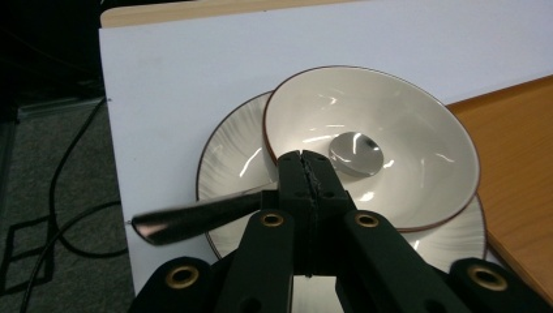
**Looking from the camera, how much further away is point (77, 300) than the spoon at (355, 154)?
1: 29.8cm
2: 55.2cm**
2

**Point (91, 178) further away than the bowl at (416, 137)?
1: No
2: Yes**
2

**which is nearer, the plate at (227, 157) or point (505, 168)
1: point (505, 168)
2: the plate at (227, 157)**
2

